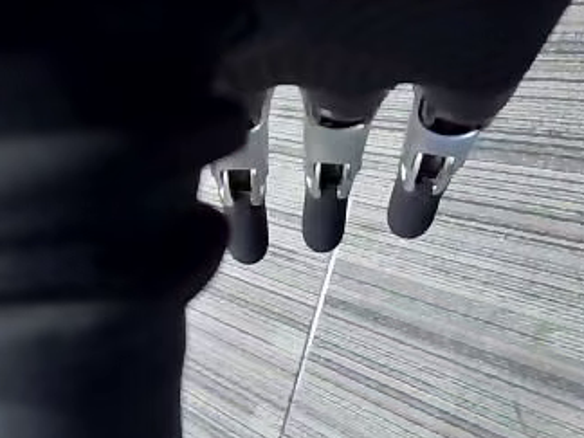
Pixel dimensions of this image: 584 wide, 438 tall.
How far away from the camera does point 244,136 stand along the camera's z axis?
6.7cm

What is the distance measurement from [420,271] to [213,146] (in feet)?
1.75

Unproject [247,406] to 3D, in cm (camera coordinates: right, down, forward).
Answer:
(-6.1, 25.3, 71.0)

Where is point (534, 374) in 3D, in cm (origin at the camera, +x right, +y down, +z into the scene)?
(22.3, 14.2, 47.7)

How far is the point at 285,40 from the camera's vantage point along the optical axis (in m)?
0.07

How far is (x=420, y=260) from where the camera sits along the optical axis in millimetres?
571

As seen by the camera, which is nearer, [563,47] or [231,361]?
[563,47]

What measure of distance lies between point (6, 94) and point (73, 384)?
27 millimetres

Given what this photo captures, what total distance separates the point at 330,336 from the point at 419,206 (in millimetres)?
499

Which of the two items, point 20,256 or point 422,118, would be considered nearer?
point 20,256

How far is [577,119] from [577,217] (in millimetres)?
86

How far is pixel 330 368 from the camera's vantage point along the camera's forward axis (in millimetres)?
629

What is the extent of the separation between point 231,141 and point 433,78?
1.57 inches

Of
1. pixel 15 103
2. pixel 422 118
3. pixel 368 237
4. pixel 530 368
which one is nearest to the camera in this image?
pixel 15 103

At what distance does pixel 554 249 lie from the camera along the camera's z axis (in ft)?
1.59

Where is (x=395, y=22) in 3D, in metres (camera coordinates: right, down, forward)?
(0.013, -0.024, 0.074)

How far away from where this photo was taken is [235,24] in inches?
2.34

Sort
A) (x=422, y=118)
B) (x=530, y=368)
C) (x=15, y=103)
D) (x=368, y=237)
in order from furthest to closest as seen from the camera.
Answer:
(x=368, y=237) > (x=530, y=368) > (x=422, y=118) > (x=15, y=103)

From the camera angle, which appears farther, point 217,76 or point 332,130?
point 332,130

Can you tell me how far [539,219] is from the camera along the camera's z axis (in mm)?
497

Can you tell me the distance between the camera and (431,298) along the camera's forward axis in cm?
55.6

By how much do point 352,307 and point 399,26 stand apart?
0.56m

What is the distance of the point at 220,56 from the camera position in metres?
0.06
